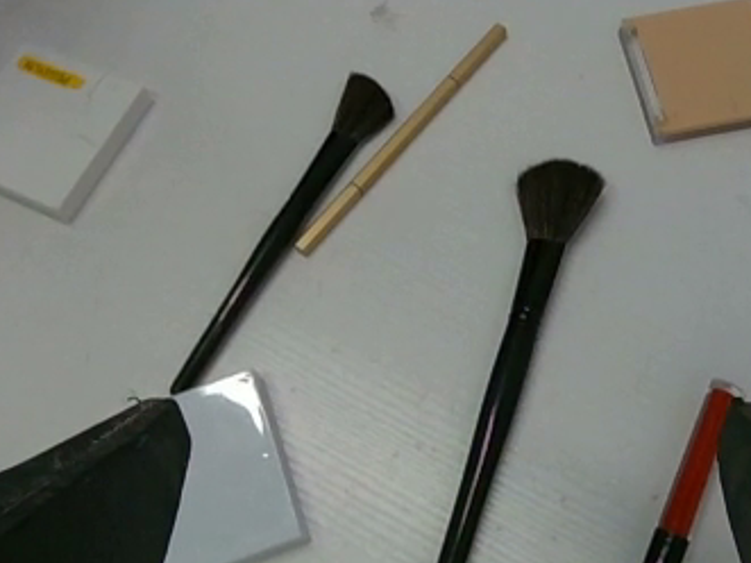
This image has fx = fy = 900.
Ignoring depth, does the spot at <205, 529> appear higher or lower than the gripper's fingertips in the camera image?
Lower
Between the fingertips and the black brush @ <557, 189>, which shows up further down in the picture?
The fingertips
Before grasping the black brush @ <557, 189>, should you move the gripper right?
Yes
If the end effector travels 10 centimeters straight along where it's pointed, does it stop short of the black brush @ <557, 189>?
Yes
